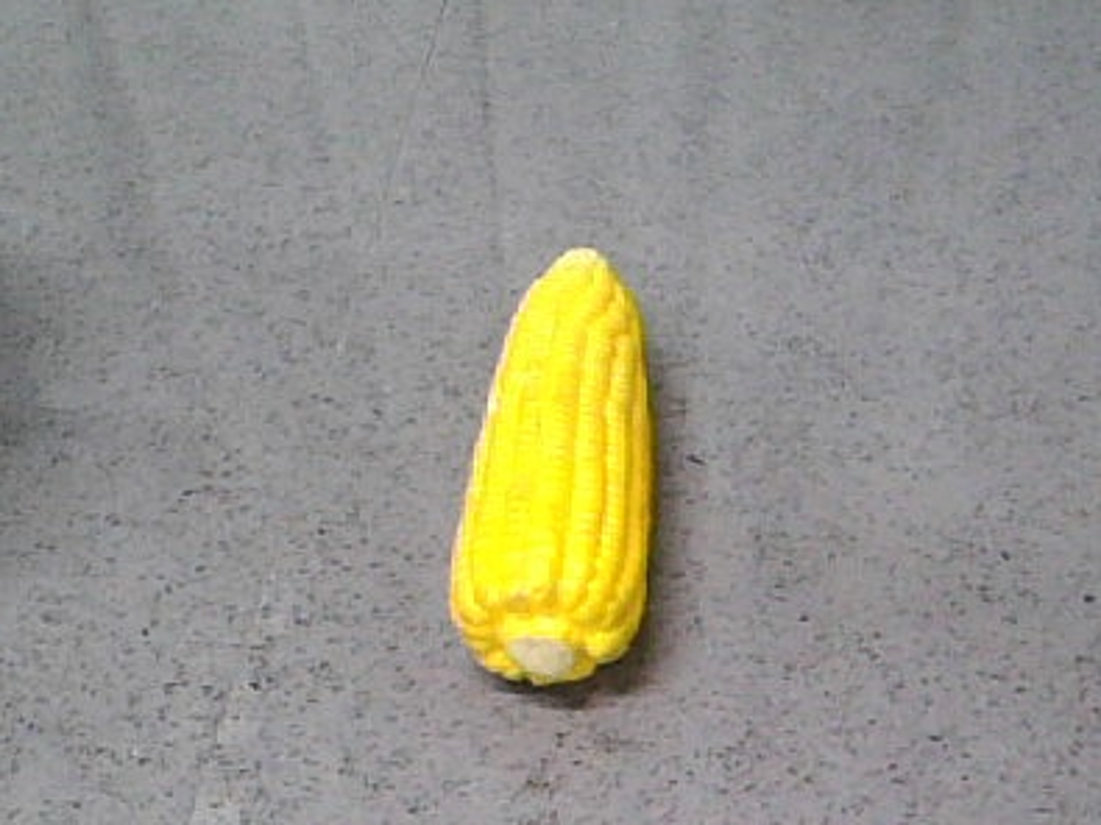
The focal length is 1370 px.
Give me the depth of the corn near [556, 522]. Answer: The corn near [556, 522] sits about 351 mm away.
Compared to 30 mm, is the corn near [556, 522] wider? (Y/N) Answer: Y.
